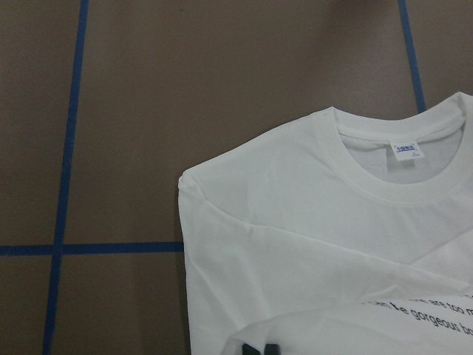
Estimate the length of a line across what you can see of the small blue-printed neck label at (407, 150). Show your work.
Actual size ≈ 3.1 cm
Edge pixels: (393, 151), (421, 150)
Apparent size = √((421 - 393)² + (151 - 150)²) = 28 px
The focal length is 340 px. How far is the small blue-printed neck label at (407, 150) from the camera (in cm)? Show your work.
Distance = focal length × actual size / apparent size = 340 × 3.1 / 28 = 37.6 cm
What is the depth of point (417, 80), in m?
0.403
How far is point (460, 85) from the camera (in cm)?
40.3
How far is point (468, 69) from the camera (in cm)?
40.8
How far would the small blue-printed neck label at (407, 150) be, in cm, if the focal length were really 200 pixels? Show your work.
Distance = focal length × actual size / apparent size = 200 × 3.1 / 28 = 22.1 cm
